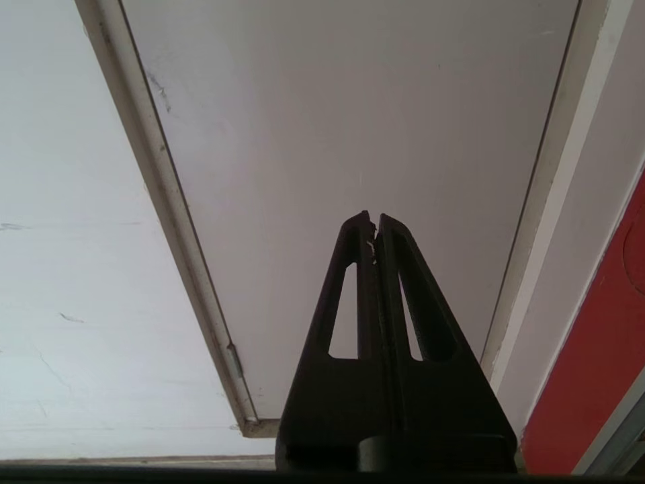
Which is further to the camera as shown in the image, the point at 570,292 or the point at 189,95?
the point at 570,292

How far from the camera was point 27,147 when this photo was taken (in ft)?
1.91

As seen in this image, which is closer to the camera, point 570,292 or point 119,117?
point 119,117

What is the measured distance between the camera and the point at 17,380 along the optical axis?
947 millimetres

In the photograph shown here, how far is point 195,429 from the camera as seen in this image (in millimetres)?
1071

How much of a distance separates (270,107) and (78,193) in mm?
301

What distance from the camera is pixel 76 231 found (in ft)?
2.21

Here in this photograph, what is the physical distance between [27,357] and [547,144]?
1023 mm

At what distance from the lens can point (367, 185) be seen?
25.24 inches

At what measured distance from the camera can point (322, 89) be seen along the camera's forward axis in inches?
21.75

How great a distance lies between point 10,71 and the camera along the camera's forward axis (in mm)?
520

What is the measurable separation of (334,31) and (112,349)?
2.349 feet

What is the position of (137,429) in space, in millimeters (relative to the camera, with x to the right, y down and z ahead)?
(-453, 459, 1077)

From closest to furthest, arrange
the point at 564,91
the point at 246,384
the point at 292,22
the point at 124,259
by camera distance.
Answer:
1. the point at 292,22
2. the point at 564,91
3. the point at 124,259
4. the point at 246,384

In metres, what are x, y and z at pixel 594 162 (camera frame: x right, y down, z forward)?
(0.357, -0.105, 0.565)

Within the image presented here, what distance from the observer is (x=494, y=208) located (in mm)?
664

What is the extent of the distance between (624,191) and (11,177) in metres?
0.84

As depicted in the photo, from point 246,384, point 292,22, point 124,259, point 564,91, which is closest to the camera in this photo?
point 292,22

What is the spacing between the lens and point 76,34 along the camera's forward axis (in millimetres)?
491

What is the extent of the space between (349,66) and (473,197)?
0.27m

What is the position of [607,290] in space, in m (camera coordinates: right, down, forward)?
(0.435, 0.073, 0.653)

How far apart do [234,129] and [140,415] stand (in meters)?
0.77

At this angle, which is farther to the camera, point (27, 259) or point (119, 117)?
point (27, 259)
